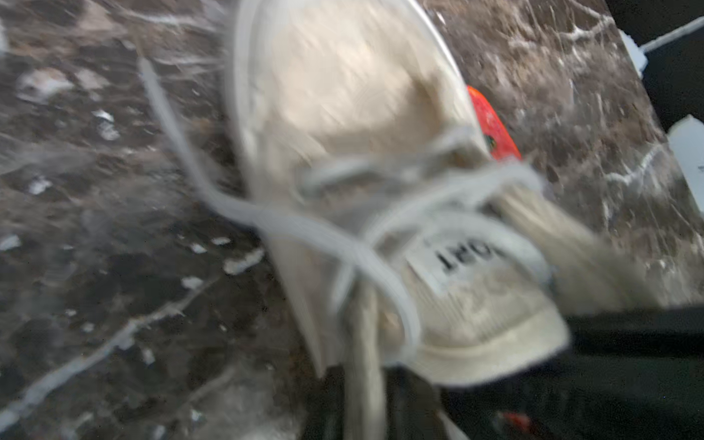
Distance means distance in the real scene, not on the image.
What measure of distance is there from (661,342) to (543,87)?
301mm

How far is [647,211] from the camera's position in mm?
353

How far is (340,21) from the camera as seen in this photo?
130 millimetres

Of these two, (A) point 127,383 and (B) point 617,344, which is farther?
(A) point 127,383

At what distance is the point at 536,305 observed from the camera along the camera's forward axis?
0.270 feet

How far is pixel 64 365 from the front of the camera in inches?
4.80

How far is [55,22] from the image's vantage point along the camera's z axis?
0.452 ft

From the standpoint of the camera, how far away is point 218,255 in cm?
15.1

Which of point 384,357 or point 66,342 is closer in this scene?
point 384,357

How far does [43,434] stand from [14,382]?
0.018 m

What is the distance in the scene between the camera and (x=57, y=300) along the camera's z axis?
12.4cm

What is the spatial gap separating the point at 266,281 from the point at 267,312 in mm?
13

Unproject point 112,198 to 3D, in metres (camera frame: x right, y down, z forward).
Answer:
(-0.095, -0.009, 0.137)

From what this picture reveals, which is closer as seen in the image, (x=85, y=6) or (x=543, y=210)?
(x=543, y=210)

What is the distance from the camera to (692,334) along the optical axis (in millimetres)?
74

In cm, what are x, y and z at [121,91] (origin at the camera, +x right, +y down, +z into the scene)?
(-10.0, -5.3, 14.5)

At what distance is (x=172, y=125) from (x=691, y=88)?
64.7 centimetres

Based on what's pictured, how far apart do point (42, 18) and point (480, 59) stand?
27.9 cm

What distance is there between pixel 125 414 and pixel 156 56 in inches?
5.45

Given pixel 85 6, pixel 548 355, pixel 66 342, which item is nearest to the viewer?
pixel 548 355

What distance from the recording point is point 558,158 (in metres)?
0.296

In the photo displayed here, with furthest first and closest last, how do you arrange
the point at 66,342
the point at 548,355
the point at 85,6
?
the point at 85,6 > the point at 66,342 > the point at 548,355

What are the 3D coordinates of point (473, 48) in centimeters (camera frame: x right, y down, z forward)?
(10.4, -13.7, 27.4)
